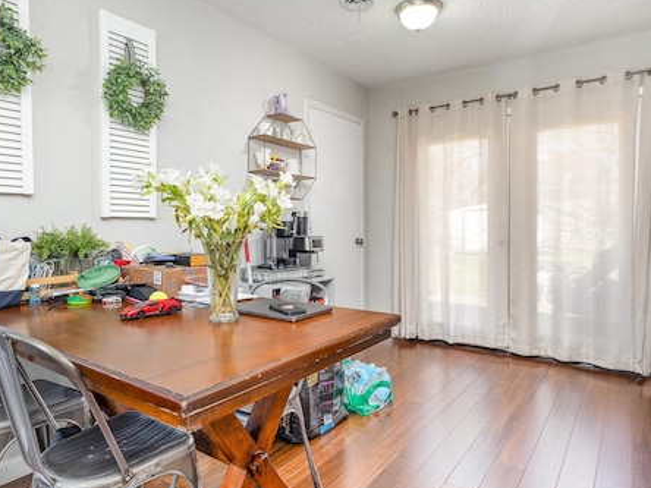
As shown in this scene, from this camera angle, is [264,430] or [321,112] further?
[321,112]

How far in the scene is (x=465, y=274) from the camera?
13.1 ft

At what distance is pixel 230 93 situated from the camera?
9.75 feet

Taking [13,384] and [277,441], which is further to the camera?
[277,441]

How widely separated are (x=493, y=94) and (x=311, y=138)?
161 cm

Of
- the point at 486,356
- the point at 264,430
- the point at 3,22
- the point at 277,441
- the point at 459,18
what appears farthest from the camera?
the point at 486,356

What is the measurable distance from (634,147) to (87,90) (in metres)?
3.61

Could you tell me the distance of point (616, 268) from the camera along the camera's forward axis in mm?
3350

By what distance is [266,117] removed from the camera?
326cm

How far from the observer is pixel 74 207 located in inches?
83.3

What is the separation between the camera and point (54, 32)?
2012 mm

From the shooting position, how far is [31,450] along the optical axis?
112 centimetres

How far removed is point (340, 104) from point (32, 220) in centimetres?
289

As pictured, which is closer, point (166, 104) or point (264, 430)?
point (264, 430)

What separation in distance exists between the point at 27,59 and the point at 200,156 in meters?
1.07

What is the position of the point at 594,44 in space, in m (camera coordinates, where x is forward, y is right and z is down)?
(3.46, 2.09, -1.56)

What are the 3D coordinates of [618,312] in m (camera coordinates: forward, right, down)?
(3.36, 2.18, 0.51)

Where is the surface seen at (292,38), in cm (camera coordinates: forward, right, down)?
(333, -26, -157)

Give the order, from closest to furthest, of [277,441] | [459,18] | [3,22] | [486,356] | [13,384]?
1. [13,384]
2. [3,22]
3. [277,441]
4. [459,18]
5. [486,356]

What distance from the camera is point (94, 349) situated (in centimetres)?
115

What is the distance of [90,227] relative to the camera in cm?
214

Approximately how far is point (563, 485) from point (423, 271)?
2383mm

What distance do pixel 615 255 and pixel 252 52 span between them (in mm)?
3072
